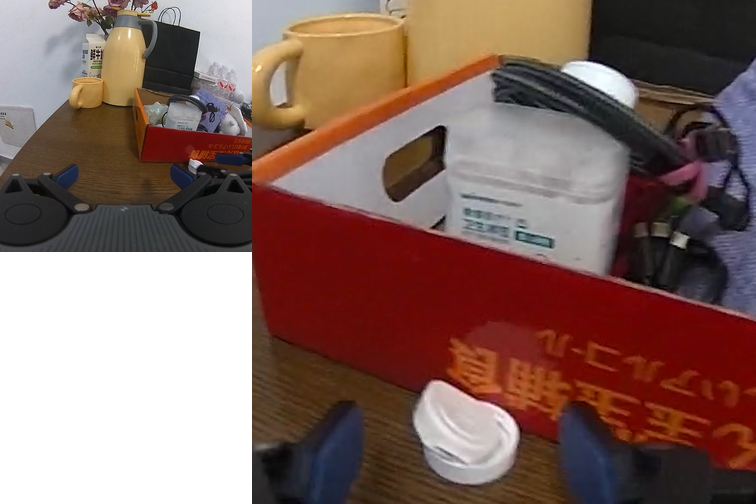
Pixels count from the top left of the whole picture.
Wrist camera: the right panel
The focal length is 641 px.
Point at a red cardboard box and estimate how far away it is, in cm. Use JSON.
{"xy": [547, 332], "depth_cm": 18.3}
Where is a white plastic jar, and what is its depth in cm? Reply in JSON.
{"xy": [534, 194], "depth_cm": 22.7}
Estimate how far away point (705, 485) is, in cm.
8.1
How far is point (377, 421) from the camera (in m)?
0.216
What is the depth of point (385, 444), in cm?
20.7
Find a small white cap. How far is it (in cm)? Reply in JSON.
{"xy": [466, 433], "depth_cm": 18.9}
